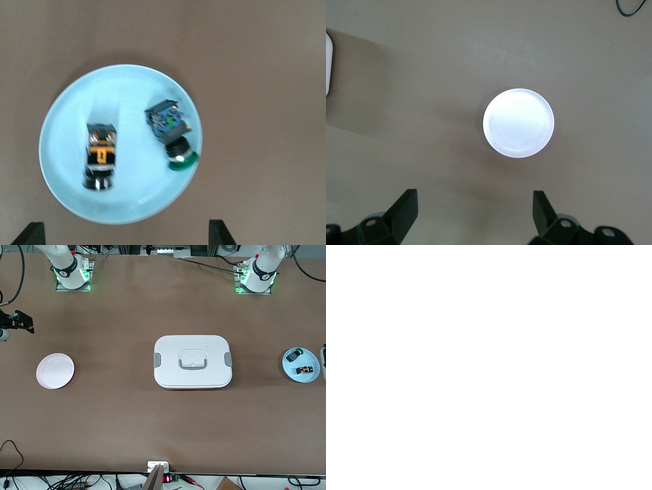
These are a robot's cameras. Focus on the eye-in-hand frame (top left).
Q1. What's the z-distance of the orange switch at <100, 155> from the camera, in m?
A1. The orange switch at <100, 155> sits about 0.28 meters away.

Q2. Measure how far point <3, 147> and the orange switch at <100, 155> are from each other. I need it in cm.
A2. 10 centimeters

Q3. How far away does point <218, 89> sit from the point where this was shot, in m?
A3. The depth is 0.35 meters.

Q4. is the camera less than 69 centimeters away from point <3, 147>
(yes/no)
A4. yes

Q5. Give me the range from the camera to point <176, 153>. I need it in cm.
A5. Roughly 32 centimeters from the viewpoint.

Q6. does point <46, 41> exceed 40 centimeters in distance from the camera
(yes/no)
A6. no

